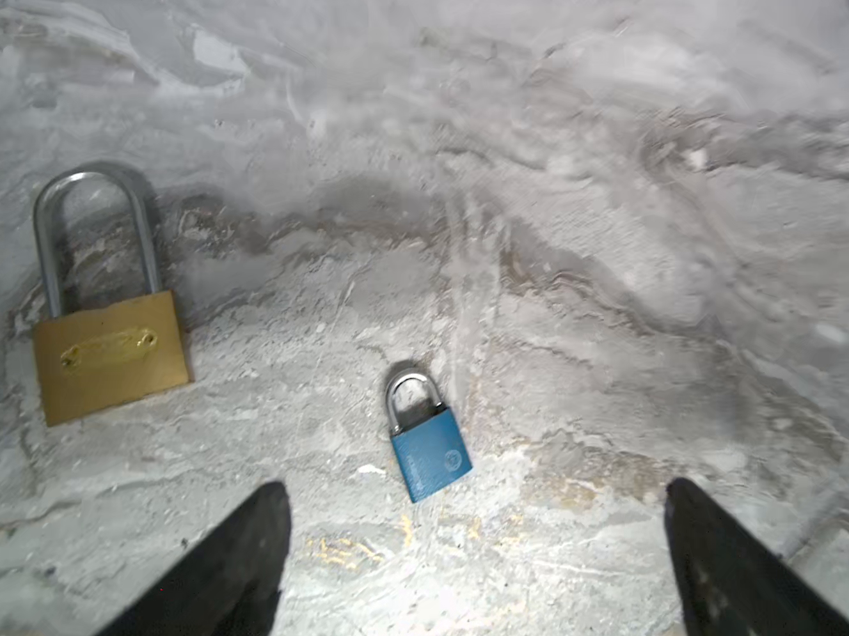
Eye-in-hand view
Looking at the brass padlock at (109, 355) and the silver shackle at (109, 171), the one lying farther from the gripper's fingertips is the silver shackle.
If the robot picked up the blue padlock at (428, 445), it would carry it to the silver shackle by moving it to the left in the frame.
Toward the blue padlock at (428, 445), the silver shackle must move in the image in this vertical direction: down.
